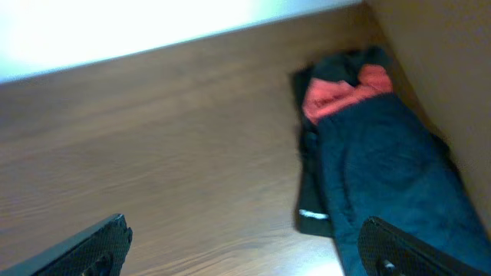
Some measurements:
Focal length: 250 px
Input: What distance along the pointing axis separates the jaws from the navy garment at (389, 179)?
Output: Roughly 28.7 cm ahead of the tips.
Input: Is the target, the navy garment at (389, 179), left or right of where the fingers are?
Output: Right, judging by the image.
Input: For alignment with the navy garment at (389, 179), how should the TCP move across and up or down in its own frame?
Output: You'd move 24.9 cm right and 17.0 cm down.
